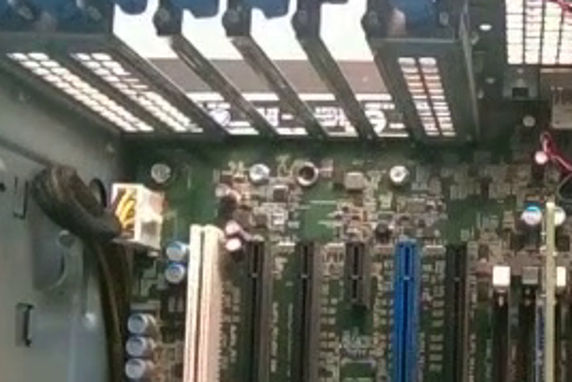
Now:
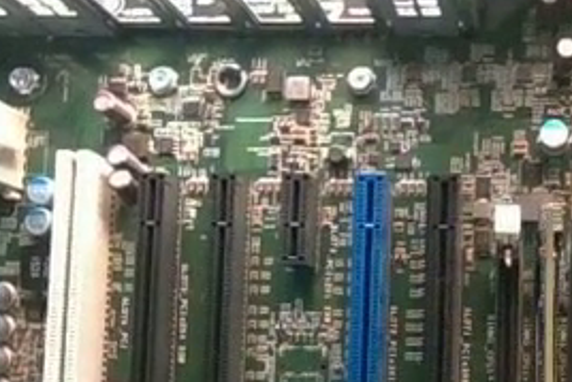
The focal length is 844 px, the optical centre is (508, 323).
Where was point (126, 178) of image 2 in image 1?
[237, 244]
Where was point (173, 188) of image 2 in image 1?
[268, 250]
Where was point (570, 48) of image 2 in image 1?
[543, 158]
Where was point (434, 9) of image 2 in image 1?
[450, 130]
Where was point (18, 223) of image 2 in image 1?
[157, 273]
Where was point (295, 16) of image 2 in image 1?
[352, 129]
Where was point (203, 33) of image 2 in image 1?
[287, 141]
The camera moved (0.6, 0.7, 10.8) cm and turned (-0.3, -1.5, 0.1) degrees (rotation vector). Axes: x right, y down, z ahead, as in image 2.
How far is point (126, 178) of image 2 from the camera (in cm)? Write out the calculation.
In image 1: (237, 244)
Lens distortion: small
Corrected for the turn = (237, 244) rotated by (0.3, 1.5, -0.1) degrees = (261, 241)
Parallax in x = 261 − 126 = 135 px
Pixels from centre = 261 − 508 = -247 px
Depth = (focal length × move right − pixels from centre × move ahead) ÷ parallax = (844 × 0.6 − (-247) × 10.8) ÷ 135 = (506.4 − (-2667.6)) ÷ 135 = 3174 ÷ 135 = 23.5 cm
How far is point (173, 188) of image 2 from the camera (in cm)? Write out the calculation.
In image 1: (268, 250)
Lens distortion: small
Corrected for the turn = (268, 250) rotated by (0.3, 1.5, -0.1) degrees = (291, 246)
Parallax in x = 291 − 173 = 118 px
Pixels from centre = 291 − 508 = -217 px
Depth = (focal length × move right − pixels from centre × move ahead) ÷ parallax = (844 × 0.6 − (-217) × 10.8) ÷ 118 = (506.4 − (-2343.6)) ÷ 118 = 2850 ÷ 118 = 24.2 cm
